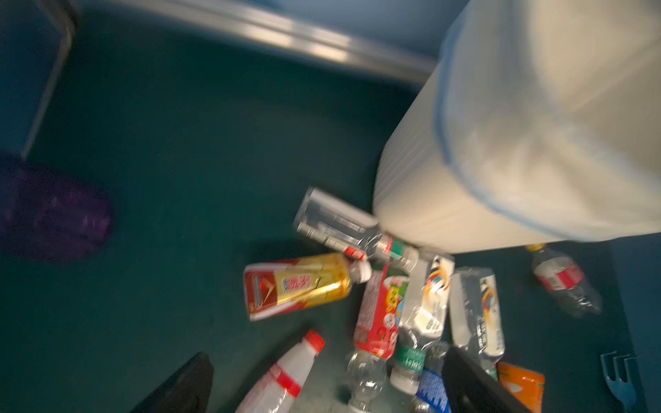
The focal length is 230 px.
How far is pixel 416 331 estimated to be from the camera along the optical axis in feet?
1.139

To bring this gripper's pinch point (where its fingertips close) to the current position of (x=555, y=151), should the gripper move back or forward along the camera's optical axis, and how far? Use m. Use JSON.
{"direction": "forward", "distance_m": 0.053}

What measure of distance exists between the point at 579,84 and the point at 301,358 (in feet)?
1.575

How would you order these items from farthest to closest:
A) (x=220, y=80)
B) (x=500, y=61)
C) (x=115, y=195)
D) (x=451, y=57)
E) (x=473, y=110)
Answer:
(x=220, y=80) → (x=115, y=195) → (x=451, y=57) → (x=473, y=110) → (x=500, y=61)

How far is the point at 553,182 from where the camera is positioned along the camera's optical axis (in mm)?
166

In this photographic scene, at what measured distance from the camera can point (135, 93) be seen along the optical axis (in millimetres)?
373

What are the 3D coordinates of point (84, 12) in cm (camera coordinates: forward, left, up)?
(38.1, 39.8, 32.2)

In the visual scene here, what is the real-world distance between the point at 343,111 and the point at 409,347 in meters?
0.402

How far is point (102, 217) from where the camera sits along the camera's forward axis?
0.297 meters

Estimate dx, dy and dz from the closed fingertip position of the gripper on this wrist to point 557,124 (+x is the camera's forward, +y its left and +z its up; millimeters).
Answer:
(43, -138, 105)

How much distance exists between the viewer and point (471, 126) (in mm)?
185

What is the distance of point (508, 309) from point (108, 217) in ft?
2.207

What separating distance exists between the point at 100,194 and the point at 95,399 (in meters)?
0.238

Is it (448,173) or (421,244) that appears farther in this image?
(421,244)

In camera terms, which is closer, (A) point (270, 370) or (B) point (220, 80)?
(A) point (270, 370)

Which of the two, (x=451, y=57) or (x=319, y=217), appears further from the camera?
(x=319, y=217)

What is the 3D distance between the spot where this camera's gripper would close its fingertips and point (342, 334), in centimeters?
29.6

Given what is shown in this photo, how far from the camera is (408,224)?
0.339 m

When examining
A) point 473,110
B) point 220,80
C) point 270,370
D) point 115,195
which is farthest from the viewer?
point 220,80

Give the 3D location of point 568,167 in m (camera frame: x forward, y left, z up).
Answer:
(0.150, -0.157, 0.033)

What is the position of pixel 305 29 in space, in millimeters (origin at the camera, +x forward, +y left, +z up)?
(373, 35, 289)

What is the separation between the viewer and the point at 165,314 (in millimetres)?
317

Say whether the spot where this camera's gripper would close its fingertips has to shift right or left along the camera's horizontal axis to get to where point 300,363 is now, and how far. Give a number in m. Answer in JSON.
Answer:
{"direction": "left", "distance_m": 0.034}

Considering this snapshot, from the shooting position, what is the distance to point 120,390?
29.0 cm

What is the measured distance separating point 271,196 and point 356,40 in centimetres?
28.5

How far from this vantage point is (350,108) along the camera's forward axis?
459mm

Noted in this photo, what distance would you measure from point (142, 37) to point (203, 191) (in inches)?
11.02
